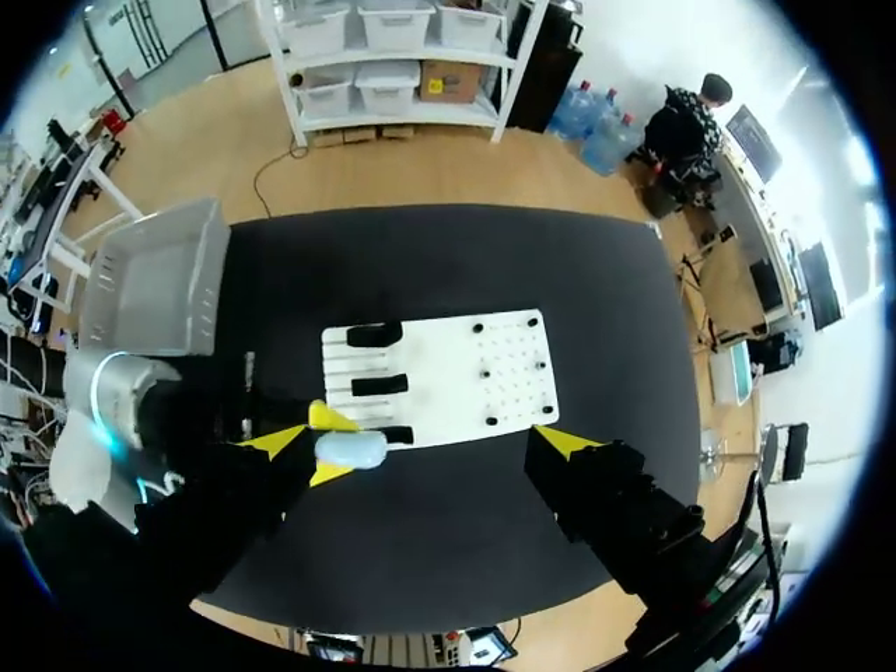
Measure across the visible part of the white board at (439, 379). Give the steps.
Real size ≈ 15.5 cm
Edge pixels: (434, 320), (446, 442)
Size in pixels = √((446 - 434)² + (442 - 320)²) = 123 px
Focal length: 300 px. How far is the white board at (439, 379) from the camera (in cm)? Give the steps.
Depth = focal length · real size / size in pixels = 300 · 15.5 / 123 = 37.8 cm
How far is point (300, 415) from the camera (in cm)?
20.1
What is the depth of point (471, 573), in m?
0.30
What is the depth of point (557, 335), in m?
0.40
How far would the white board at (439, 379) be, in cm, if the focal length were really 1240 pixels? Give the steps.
Depth = focal length · real size / size in pixels = 1240 · 15.5 / 123 = 156.3 cm
